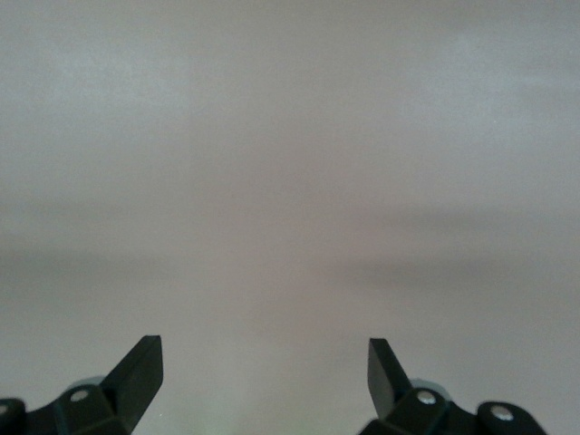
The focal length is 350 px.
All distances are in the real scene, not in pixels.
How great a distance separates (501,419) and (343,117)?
428 mm

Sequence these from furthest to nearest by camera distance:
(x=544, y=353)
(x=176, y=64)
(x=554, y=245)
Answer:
(x=544, y=353) > (x=554, y=245) > (x=176, y=64)

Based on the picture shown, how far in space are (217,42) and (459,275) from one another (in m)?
0.475

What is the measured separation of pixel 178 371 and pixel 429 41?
60.8cm

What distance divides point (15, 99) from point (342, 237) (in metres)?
0.489

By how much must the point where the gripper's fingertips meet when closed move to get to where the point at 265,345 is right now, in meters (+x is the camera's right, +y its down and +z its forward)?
(-0.030, 0.139, 0.385)

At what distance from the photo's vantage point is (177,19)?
1.479ft

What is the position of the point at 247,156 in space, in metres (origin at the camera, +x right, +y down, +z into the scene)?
(-0.062, -0.087, 0.488)

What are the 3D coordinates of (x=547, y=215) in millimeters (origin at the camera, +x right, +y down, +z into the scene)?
(367, -5, 499)

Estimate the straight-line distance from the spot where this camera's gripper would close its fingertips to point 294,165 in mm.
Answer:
353

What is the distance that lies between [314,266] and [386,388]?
1.320 ft

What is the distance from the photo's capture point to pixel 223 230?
51.0 cm

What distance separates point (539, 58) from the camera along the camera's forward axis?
0.457m

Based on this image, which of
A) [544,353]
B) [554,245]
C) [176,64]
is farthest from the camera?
[544,353]

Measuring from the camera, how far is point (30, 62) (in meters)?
0.463

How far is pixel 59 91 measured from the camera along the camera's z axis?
471mm

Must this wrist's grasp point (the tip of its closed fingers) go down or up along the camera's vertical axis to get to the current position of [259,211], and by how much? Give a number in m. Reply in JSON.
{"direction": "up", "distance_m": 0.070}

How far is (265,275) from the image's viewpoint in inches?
20.63

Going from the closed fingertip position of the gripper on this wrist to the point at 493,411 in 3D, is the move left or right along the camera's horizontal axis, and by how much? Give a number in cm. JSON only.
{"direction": "right", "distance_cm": 6.7}

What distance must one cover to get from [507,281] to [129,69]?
2.025 feet

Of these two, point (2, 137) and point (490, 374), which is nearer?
point (2, 137)

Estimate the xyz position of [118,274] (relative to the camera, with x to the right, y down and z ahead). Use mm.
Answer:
(-262, 83, 526)

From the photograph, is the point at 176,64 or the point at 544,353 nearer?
the point at 176,64

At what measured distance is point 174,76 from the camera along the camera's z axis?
18.34 inches

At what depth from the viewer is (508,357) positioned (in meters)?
0.547

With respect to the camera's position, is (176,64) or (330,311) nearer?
(176,64)

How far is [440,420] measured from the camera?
0.096 m
